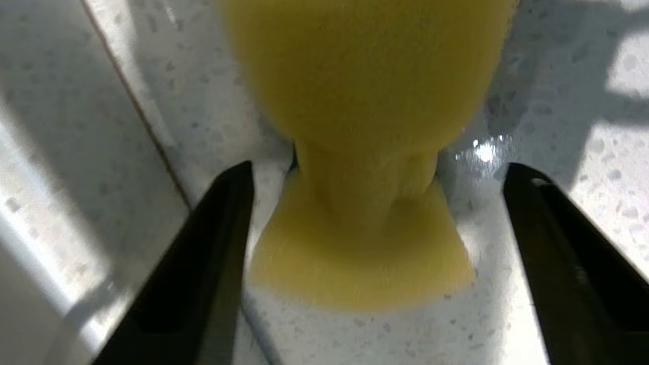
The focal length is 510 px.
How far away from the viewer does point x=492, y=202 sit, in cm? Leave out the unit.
14.2
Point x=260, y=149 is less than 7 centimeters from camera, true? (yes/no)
No
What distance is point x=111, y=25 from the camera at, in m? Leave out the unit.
0.124
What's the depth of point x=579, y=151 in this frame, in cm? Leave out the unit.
12.9
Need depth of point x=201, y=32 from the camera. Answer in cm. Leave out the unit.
12.3
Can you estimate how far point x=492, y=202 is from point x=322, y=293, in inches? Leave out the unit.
2.2
